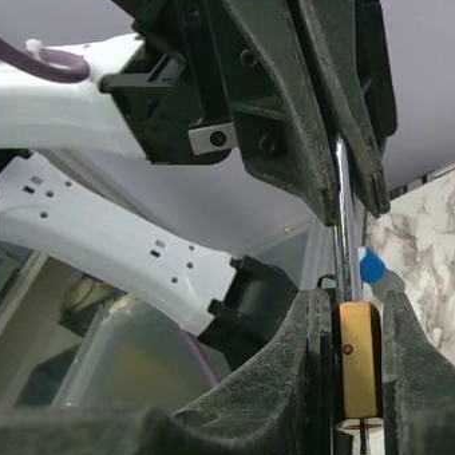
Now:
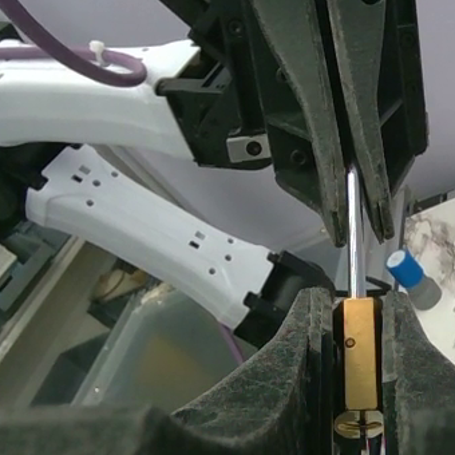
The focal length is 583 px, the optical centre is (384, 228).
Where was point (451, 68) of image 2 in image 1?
[402, 62]
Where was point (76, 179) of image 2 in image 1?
[28, 191]
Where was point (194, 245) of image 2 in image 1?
[155, 254]
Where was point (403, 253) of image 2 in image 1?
[364, 249]
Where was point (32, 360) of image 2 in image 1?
[5, 376]
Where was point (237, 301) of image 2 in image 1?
[201, 309]
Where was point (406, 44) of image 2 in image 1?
moved
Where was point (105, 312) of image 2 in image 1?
[77, 322]
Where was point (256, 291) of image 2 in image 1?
[220, 297]
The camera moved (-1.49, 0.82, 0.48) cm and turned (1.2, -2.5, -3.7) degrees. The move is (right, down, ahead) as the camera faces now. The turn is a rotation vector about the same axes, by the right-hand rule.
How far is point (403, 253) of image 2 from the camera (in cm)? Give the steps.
Same point in image 1: (364, 249)
Lens distortion: small
Corrected for the turn = (364, 249) rotated by (-1.2, 2.5, 3.7) degrees = (388, 261)
Parallax in x = 388 − 403 = -15 px
Pixels from centre = 388 − 384 = 4 px
Depth = (focal length × move right − pixels from centre × move ahead) ÷ parallax = (583 × (-1.49) − 4 × 0.48) ÷ (-15) = (-868.67 − 1.92) ÷ (-15) = -870.59 ÷ (-15) = 58.0 cm
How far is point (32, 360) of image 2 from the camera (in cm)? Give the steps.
Same point in image 1: (5, 376)
Lens distortion: too large to triangulate
Estimated depth ≈ 226.5 cm
